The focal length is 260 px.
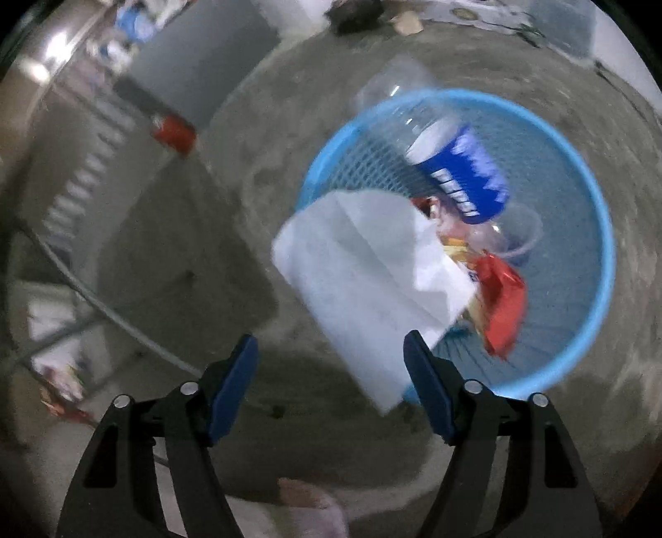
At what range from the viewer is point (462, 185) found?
0.171 metres

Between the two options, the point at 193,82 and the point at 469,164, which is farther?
the point at 193,82

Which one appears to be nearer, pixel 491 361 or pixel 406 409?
pixel 491 361

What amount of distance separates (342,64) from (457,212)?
0.657 m

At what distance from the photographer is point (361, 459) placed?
0.322 meters

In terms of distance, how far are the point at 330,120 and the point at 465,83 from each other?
13.10 inches

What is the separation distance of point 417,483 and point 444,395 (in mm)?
374

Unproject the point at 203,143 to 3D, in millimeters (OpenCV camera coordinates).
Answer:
(-417, -437, 700)

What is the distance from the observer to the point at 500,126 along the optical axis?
0.164m

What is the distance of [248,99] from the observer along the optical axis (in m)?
0.670

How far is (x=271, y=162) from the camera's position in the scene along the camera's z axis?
531mm

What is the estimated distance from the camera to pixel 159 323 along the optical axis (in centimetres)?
57.2

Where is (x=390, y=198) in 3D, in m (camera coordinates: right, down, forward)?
(0.047, -0.057, 0.183)

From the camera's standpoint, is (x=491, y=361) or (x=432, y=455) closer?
(x=491, y=361)

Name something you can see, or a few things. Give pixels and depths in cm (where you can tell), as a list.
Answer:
- paper sheet (364, 265)
- red can (173, 129): 63.6 cm
- bottle (451, 161)
- red wrapper (502, 301): 15.5 cm

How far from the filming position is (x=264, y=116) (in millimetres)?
597

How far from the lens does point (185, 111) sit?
25.01 inches
